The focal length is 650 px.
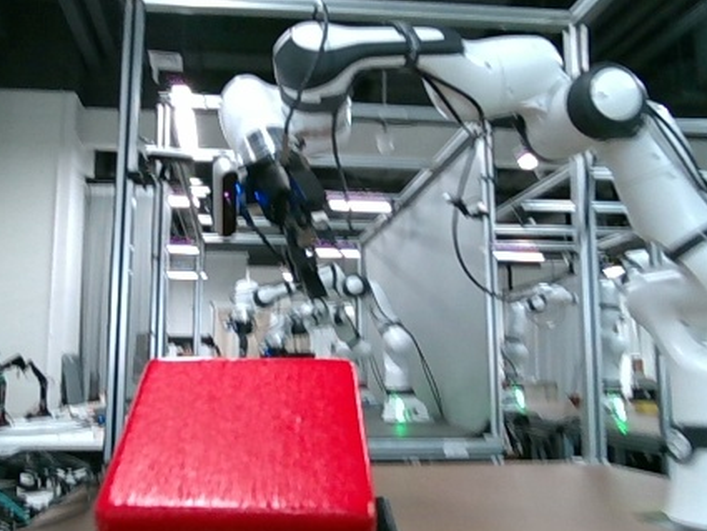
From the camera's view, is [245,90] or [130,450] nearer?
[130,450]

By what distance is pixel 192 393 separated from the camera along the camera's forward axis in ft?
0.448

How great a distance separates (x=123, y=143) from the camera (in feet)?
4.910

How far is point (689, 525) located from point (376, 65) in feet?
2.601

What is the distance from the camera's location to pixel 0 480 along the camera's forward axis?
1.104 metres

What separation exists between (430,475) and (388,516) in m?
1.378

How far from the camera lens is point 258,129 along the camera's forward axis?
911mm

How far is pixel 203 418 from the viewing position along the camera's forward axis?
13.0cm

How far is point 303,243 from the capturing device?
980 millimetres

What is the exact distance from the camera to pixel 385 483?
133.6 centimetres

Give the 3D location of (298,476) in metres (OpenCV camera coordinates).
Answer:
(-0.010, 0.039, 0.118)

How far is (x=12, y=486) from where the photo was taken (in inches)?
41.40

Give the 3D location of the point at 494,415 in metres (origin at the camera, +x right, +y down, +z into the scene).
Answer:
(0.510, 0.547, 2.389)

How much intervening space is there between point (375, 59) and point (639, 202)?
1.482 ft

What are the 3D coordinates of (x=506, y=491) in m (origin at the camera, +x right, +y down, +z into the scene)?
(0.293, 0.438, 1.263)

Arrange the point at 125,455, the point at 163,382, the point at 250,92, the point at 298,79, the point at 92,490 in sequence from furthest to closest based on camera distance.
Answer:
the point at 92,490
the point at 250,92
the point at 298,79
the point at 163,382
the point at 125,455

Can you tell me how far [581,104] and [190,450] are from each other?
946 millimetres

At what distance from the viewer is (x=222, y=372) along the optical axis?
0.471 feet

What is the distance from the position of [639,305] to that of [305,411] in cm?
104.2

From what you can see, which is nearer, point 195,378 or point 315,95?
point 195,378

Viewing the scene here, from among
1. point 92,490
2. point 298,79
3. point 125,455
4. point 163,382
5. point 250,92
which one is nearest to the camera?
point 125,455

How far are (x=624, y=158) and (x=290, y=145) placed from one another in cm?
49.8

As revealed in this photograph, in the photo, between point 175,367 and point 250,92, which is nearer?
point 175,367
